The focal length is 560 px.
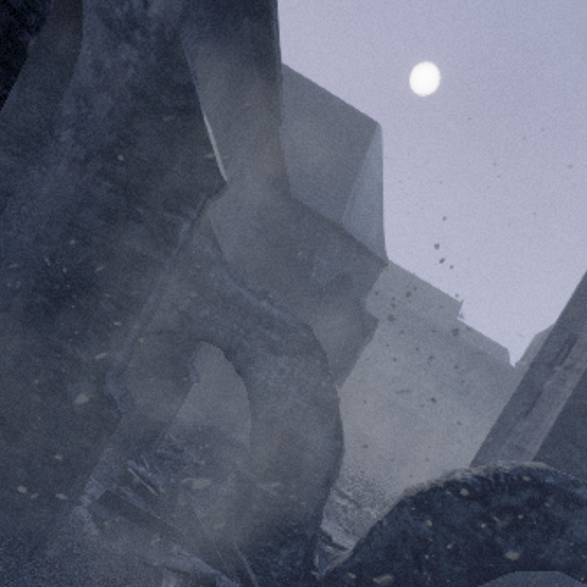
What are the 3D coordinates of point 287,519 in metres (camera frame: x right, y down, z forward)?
(-0.09, 3.54, 8.43)

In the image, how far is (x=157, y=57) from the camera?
20.5 ft

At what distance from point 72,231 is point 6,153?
1267mm

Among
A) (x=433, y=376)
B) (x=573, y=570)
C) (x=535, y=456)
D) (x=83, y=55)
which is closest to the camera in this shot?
(x=83, y=55)

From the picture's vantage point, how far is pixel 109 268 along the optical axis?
6.22 m

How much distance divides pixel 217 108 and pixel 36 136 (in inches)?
155

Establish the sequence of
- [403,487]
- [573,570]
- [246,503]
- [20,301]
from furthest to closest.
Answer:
[403,487] → [246,503] → [573,570] → [20,301]

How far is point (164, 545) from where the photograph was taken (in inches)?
301

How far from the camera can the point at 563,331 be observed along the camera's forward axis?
15626mm

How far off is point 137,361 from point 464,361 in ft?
102

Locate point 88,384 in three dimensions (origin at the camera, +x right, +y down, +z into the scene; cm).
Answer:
(-222, 101, 617)

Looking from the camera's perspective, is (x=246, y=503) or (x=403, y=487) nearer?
(x=246, y=503)

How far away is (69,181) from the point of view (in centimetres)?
585

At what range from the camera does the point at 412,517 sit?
7.23m

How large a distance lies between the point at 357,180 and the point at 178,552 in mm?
15828

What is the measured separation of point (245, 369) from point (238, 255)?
8.57 m

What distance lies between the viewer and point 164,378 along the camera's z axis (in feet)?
34.2

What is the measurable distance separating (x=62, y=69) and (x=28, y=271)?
6.71 feet

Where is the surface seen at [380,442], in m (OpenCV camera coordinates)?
(4.86, 8.31, 30.21)

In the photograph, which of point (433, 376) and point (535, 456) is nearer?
point (535, 456)

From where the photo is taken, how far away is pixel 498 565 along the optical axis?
702cm

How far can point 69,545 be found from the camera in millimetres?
6713

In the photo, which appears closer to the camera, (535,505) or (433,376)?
(535,505)
